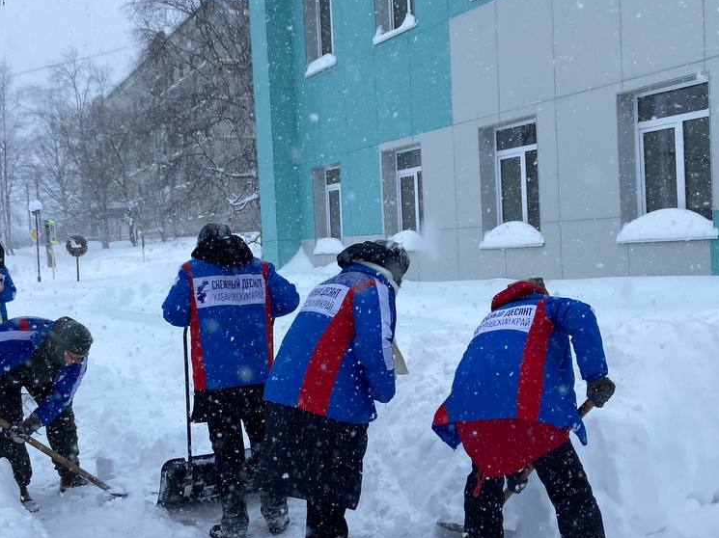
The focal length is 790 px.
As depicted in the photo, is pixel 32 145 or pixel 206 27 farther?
pixel 32 145

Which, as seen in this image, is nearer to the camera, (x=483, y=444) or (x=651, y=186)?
(x=483, y=444)

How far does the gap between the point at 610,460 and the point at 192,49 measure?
57.5 feet

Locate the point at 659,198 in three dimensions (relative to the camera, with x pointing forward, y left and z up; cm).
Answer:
(851, -320, 75)

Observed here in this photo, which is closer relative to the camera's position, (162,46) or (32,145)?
(162,46)

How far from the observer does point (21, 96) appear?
48966mm

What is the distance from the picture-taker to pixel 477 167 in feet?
34.9

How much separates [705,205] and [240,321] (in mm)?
5580

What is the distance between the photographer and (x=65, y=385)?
4.90m

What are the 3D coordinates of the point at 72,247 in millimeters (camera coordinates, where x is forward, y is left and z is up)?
(23577, 8539, 641)

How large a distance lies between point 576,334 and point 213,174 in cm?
1674

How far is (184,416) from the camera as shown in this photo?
6889mm

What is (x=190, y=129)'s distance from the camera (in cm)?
1871

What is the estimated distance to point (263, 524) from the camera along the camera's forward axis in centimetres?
447

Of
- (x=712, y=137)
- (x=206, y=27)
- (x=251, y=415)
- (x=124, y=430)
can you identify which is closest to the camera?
(x=251, y=415)

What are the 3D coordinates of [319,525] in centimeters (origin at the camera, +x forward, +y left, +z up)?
(340, 17, -111)

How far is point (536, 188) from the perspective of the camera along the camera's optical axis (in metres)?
10.1

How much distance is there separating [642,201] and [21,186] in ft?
159

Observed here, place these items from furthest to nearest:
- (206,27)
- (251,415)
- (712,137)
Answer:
(206,27) > (712,137) > (251,415)

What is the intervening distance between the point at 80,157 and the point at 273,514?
155ft

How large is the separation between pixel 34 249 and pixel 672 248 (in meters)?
51.2

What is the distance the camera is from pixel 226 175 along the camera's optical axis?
18.9m

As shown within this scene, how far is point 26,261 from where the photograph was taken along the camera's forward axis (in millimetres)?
43248
